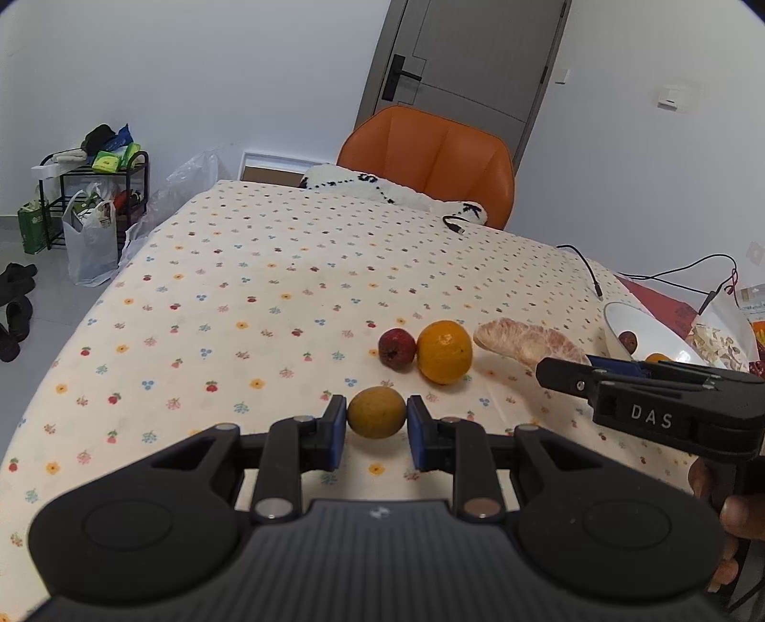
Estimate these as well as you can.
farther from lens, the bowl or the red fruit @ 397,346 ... The bowl.
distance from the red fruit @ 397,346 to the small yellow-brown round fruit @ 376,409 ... 8 centimetres.
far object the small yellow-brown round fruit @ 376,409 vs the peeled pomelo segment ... The peeled pomelo segment.
